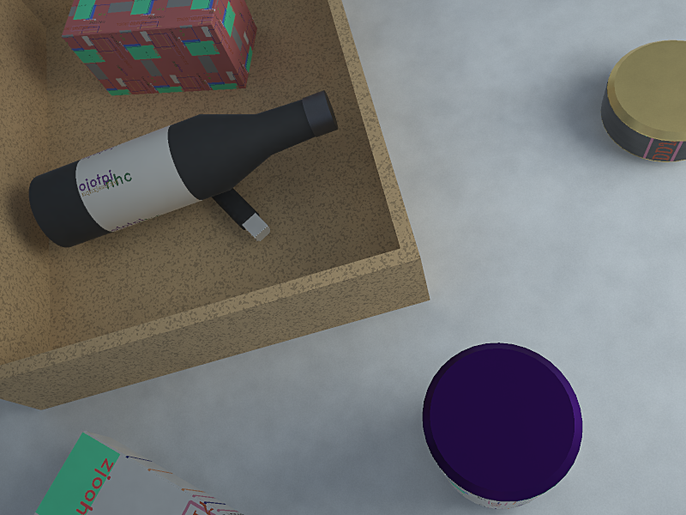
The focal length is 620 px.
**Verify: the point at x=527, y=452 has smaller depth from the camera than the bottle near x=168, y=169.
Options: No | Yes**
Yes

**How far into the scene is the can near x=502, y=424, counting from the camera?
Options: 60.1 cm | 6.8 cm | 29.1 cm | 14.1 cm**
29.1 cm

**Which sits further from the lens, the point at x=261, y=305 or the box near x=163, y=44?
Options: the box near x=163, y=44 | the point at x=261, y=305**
the box near x=163, y=44

